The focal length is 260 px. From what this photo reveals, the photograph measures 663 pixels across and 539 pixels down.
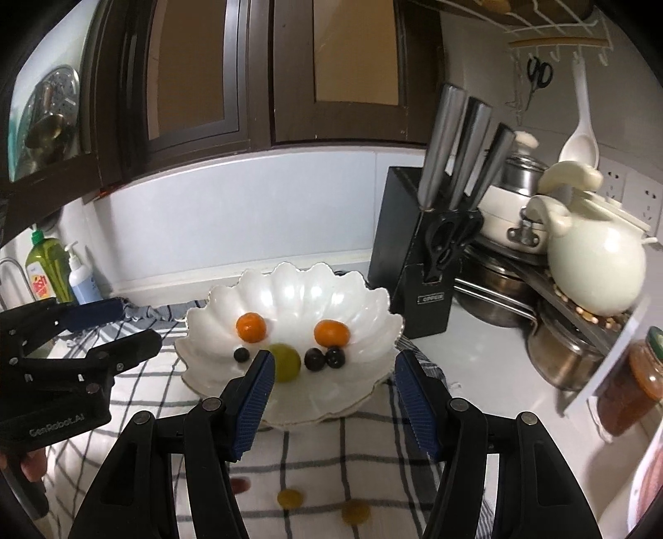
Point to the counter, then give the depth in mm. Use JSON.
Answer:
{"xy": [488, 357], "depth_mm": 321}

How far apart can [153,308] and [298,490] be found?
17.25 inches

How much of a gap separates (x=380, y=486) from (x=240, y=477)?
0.457ft

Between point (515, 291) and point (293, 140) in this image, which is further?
point (293, 140)

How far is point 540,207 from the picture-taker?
0.635 ft

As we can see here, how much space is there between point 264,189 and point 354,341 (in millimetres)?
281

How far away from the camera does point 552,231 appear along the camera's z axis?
0.172 m

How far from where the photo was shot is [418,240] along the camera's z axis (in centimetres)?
27.7

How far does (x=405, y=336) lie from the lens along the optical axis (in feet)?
1.149

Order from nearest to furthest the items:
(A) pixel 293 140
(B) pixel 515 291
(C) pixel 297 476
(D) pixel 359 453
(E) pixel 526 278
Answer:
(C) pixel 297 476
(D) pixel 359 453
(E) pixel 526 278
(B) pixel 515 291
(A) pixel 293 140

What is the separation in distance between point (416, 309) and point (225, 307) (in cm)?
28.2

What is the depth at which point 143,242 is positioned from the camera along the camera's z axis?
1.262 feet

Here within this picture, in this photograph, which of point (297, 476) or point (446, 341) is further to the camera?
point (446, 341)

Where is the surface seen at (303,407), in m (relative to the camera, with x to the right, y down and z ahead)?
(-0.035, 0.137, 0.263)

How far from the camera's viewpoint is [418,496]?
172 mm

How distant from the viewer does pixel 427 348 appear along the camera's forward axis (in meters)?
0.348

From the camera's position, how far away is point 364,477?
0.646 ft

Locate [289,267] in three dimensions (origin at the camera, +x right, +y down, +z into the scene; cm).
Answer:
(-7.7, -2.9, 41.8)
